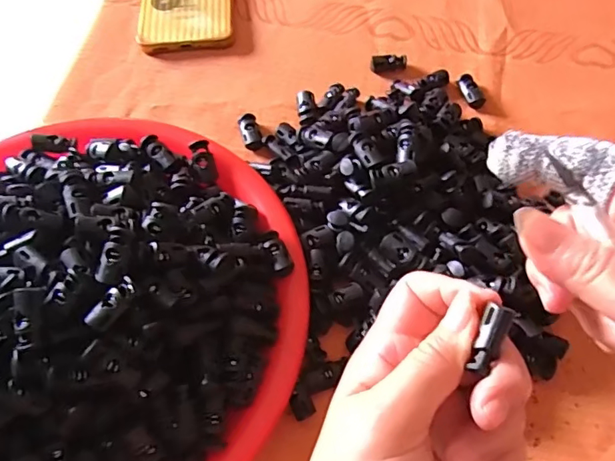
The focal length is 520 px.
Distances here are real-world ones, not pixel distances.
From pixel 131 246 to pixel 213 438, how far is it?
0.10 metres

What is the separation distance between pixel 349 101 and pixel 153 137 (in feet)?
0.46

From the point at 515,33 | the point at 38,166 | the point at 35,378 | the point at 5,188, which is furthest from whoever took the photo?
the point at 515,33

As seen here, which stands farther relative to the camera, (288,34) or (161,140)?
(288,34)

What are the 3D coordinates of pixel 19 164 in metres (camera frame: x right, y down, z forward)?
(-0.181, -0.042, 0.326)

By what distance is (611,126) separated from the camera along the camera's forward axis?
1.197 feet

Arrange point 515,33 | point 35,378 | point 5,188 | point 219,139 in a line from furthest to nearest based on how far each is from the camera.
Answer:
point 515,33 → point 219,139 → point 5,188 → point 35,378

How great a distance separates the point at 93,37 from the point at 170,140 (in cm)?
16.9

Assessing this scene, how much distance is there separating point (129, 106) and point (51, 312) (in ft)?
0.66

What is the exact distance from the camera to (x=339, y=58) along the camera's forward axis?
0.41 metres

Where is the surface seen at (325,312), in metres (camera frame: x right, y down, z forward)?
(0.010, 0.046, 0.289)

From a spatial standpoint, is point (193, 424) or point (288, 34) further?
point (288, 34)

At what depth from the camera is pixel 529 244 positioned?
0.18m

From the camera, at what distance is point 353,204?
0.32m

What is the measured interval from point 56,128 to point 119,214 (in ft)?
0.39

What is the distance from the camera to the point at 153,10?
0.43 meters

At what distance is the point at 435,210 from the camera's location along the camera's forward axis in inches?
12.18

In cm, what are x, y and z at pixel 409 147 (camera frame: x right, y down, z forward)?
(6.2, -5.1, 31.8)

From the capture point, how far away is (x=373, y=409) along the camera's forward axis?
0.600ft

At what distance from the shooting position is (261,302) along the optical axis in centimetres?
27.9

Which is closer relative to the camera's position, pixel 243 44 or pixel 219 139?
pixel 219 139

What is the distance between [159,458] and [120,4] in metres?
0.37

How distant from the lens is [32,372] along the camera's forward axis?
227 mm
